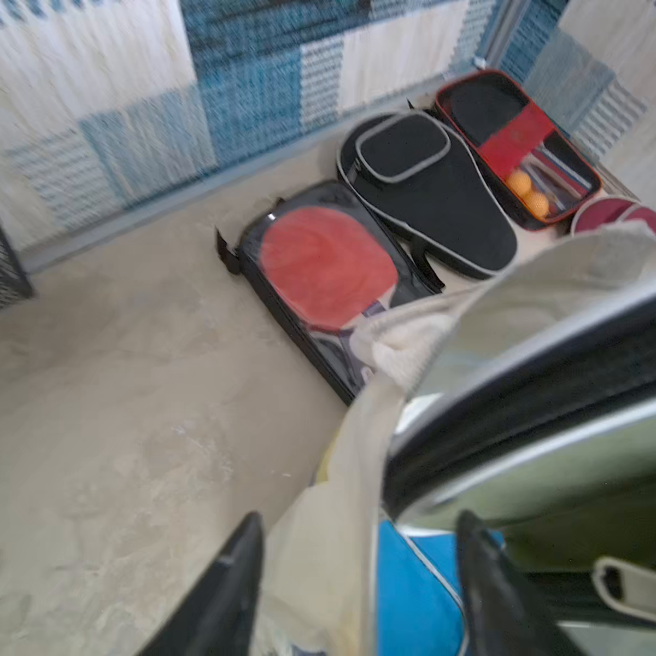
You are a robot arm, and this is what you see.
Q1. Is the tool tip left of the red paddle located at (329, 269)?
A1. No.

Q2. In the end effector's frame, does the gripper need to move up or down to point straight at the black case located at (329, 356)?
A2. Down.

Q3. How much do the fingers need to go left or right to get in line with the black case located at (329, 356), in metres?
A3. Left: 0.03 m.

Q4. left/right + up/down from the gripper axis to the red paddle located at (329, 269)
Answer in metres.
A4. Left: 0.04 m, down: 0.06 m.

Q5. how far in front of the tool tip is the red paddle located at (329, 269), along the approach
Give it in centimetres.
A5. 35 cm.

